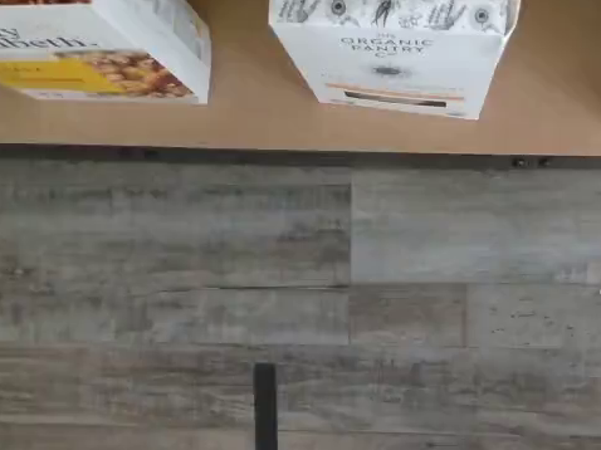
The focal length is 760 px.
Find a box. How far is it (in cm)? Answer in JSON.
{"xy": [395, 33], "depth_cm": 38.6}
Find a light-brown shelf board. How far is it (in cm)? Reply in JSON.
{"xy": [548, 107], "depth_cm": 55.2}
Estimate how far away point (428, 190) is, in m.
0.63
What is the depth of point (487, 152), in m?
0.56
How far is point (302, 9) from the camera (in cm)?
37.9
